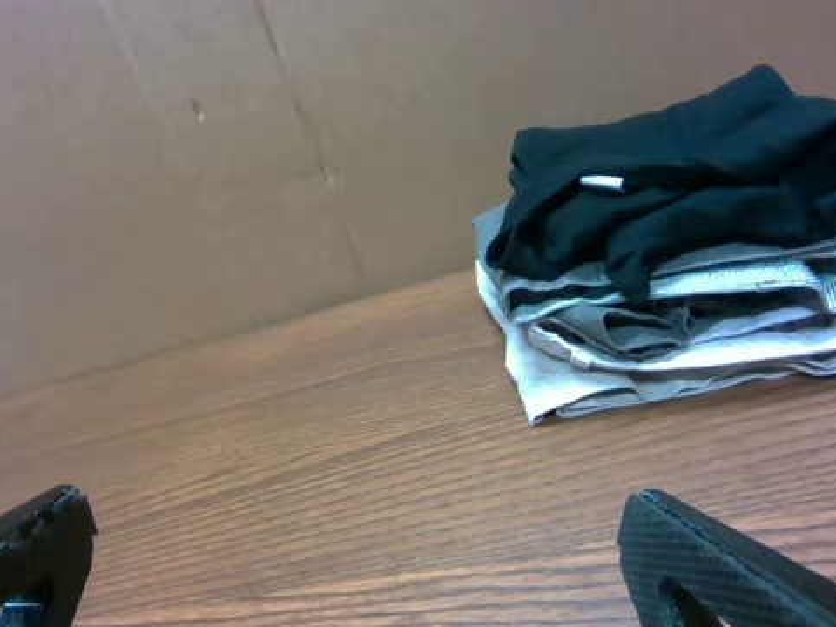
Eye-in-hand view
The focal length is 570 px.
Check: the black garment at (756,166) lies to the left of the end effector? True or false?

False

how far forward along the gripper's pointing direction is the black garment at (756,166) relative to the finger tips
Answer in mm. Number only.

239

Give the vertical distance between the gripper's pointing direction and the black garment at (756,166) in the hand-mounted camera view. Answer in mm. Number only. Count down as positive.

-17

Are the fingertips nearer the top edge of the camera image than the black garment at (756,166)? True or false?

False

